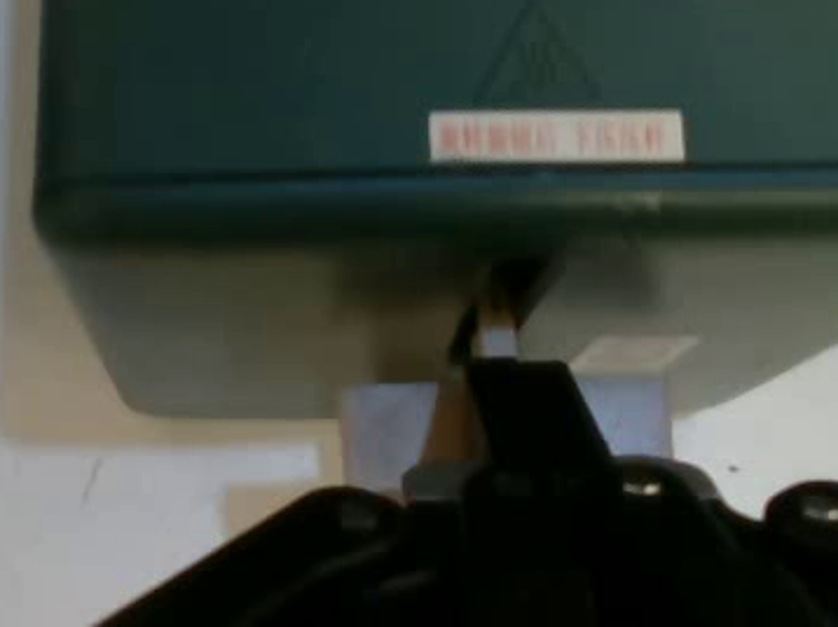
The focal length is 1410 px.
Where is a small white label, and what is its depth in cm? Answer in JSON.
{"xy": [462, 136], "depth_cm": 17.2}
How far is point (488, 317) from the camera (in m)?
0.203
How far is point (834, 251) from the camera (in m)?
0.181
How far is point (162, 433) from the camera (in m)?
0.322
